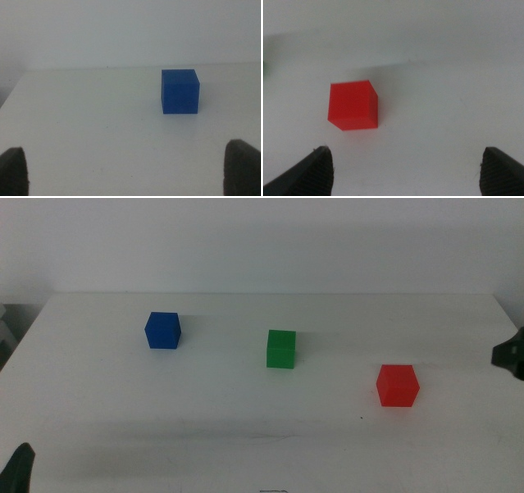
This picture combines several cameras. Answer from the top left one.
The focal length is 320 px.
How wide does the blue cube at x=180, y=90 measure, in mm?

Somewhere near 53 mm.

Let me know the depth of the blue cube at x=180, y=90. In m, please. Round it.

Estimated at 0.46 m.

